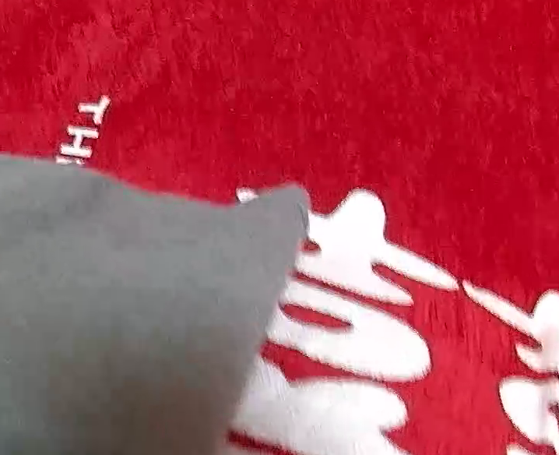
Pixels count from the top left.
Could you estimate how far point (x=190, y=171) is from the camera? Roughly is fine.
=> About 0.40 metres.
When you look at this picture and think about how far things are from the camera, which would you say is nearer, point (x=485, y=357) or point (x=128, y=138)?
=> Point (x=485, y=357).
How far away from the viewer does point (x=198, y=156) sit? Roughly is fine.
=> About 0.40 metres.
What's the range from the camera to point (x=145, y=64)? Roughly is fine.
=> About 0.39 metres.
Say the depth of point (x=33, y=402). Roughly is fine.
=> About 0.15 metres.
depth of point (x=270, y=415)
Roughly is fine.
=> About 0.22 metres.
Now find how far point (x=485, y=357) is from point (x=33, y=402). Roughly is fine.
=> About 0.28 metres.
